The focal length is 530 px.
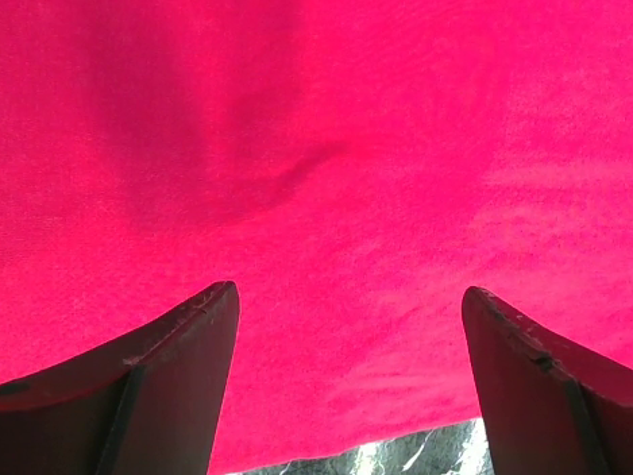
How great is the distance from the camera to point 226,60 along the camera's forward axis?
0.511 ft

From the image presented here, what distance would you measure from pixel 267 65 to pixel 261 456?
0.16m

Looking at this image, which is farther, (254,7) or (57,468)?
(254,7)

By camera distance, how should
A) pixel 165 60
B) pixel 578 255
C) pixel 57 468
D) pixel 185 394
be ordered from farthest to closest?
pixel 578 255
pixel 165 60
pixel 185 394
pixel 57 468

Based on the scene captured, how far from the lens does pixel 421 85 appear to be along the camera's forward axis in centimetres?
17.8

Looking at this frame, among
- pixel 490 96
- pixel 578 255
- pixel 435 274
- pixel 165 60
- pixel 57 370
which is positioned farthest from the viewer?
pixel 578 255

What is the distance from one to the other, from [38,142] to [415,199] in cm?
12.4

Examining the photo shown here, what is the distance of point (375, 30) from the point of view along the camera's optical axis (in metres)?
0.17

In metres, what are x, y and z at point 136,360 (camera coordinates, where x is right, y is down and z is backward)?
(-0.030, 0.021, -0.090)

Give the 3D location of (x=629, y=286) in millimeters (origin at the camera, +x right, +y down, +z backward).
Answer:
(164, 26, -262)

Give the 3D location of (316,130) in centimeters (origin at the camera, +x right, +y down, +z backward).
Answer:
(0.0, -3.5, -17.3)

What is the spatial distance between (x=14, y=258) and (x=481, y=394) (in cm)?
13.9

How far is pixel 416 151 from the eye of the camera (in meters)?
0.19

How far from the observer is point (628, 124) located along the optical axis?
215 millimetres

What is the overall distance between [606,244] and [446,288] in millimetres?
89

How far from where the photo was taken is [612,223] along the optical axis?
238 mm

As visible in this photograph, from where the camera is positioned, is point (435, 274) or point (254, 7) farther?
point (435, 274)

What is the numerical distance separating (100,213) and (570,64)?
175 mm

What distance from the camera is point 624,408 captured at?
6.3 centimetres

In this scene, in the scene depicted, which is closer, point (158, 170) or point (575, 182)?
point (158, 170)

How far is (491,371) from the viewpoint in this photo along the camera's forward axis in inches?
4.71

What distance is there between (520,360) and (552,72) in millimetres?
137

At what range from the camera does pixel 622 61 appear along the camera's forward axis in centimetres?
20.0
